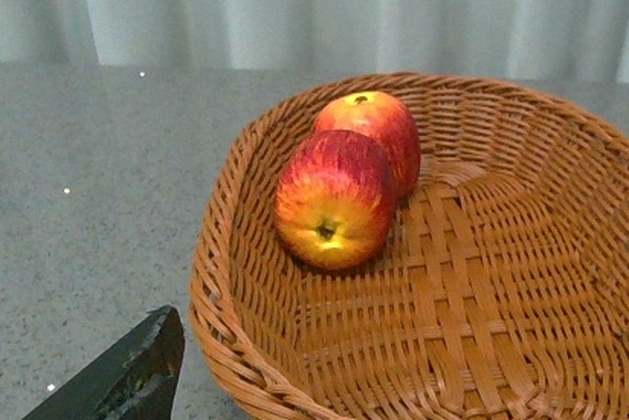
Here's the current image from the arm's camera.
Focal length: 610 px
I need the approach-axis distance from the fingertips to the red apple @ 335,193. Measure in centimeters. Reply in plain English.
Measured along the approach axis, the fingertips are short of the red apple @ 335,193 by 18.3 cm.
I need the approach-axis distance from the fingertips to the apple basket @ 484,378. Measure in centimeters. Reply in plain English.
Measured along the approach axis, the fingertips are short of the apple basket @ 484,378 by 11.3 cm.
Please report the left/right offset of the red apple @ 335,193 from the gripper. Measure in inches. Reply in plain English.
To line the gripper up with the red apple @ 335,193, it needs to move 1.1 in left.
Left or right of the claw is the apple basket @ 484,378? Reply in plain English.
Horizontally, the apple basket @ 484,378 is offset from the gripper to the right.
